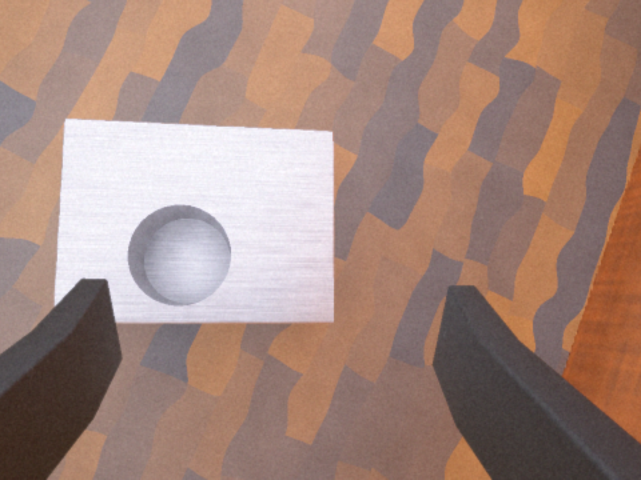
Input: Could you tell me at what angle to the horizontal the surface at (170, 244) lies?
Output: about 0 deg
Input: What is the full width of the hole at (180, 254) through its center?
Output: about 1.4 in
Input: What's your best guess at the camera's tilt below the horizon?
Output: about 77 deg
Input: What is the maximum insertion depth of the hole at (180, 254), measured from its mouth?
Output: about 1.3 in
